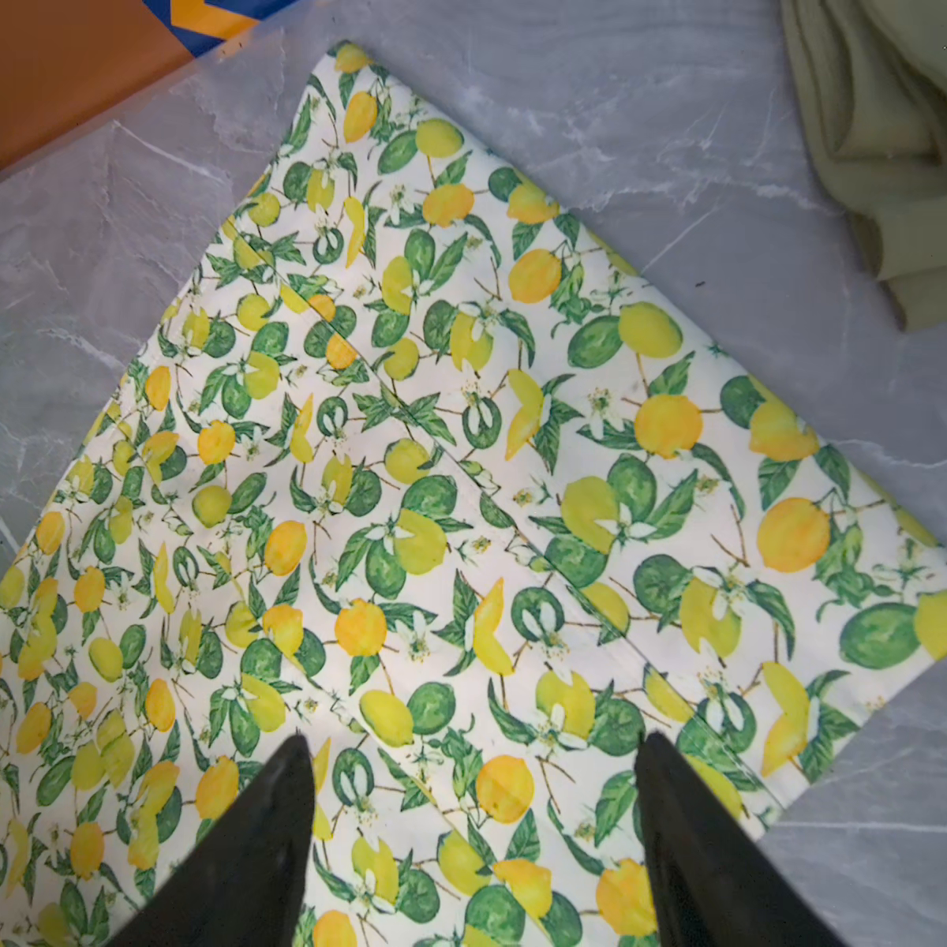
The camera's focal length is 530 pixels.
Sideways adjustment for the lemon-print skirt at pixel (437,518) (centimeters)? Left by 1.7 centimeters
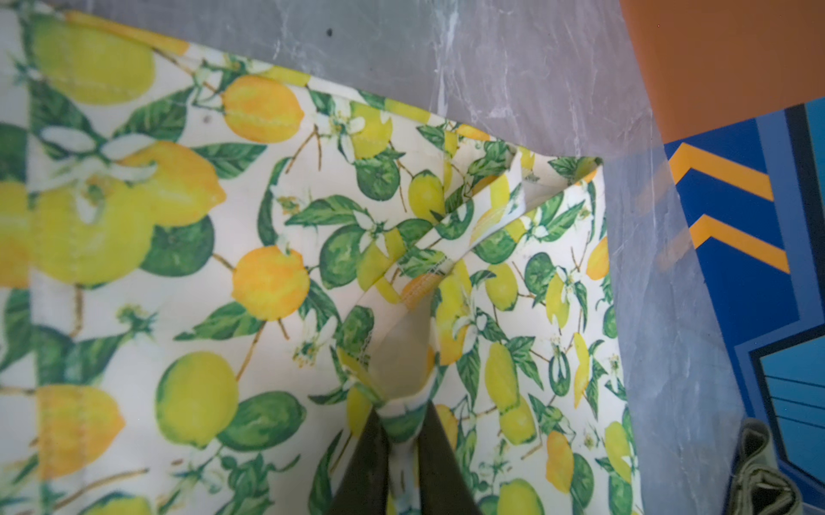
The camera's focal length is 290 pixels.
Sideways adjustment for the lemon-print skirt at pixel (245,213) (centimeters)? Left by 5.2 centimeters
